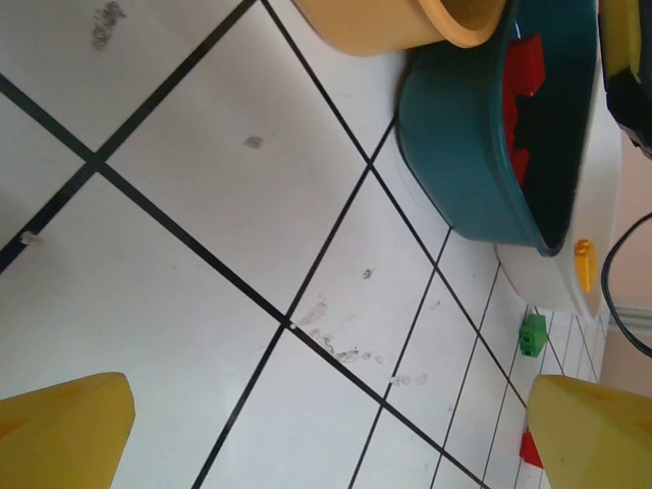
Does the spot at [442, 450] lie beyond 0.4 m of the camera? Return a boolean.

False

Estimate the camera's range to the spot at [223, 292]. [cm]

15.9 cm.

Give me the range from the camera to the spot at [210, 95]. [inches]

Maybe 6.0 in.

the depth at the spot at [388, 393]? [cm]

Around 24.6 cm.

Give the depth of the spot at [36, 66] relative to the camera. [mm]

The camera is 112 mm from the spot at [36, 66].

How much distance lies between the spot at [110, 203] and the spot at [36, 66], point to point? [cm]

4.2 cm or so.

